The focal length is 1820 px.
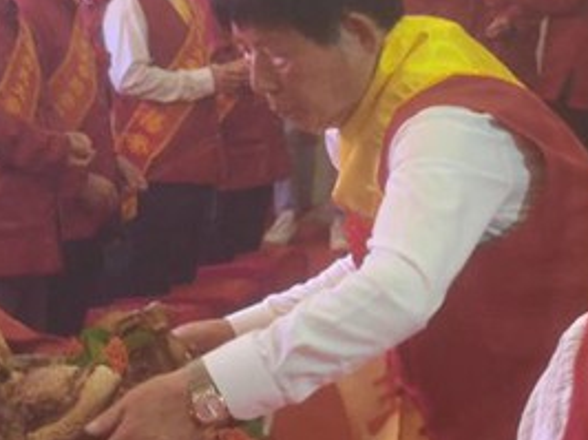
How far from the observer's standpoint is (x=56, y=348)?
2.18 metres

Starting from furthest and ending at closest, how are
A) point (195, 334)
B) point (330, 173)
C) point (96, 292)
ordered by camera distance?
point (330, 173)
point (96, 292)
point (195, 334)

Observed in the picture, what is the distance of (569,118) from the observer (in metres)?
6.95

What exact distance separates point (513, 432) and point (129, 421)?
0.40 metres

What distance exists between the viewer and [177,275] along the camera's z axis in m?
5.81

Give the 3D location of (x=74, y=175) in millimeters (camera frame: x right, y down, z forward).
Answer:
(-521, -106, 4310)

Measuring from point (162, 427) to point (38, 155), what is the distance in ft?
7.80

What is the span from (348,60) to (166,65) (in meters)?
3.55

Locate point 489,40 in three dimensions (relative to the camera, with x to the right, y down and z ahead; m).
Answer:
(0.76, -0.69, 7.19)

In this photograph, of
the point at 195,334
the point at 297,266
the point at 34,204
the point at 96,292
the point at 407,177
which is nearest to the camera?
the point at 407,177

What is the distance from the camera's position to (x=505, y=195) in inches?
69.7

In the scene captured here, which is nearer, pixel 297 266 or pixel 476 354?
pixel 476 354

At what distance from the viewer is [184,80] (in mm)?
5398

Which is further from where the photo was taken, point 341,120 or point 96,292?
point 96,292

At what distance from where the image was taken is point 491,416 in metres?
1.87

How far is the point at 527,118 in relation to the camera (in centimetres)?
181

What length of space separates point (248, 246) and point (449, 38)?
475 cm

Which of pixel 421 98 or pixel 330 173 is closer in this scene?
pixel 421 98

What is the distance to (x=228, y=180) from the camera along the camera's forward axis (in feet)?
20.3

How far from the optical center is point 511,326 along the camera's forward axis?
1.83m

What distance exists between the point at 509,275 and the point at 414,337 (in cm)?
12

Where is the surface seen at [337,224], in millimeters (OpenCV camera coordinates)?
(167, 18, 7158)

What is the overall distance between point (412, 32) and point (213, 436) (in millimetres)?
479
